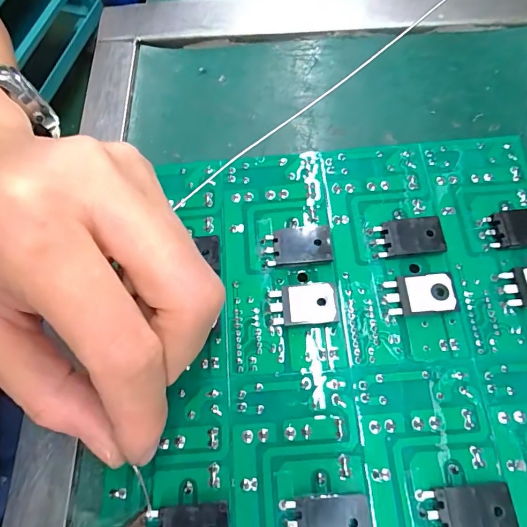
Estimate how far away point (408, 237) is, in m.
0.16
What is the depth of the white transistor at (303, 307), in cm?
15.9
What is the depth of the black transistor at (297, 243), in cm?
16.7
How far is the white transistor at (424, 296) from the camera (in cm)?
15.7
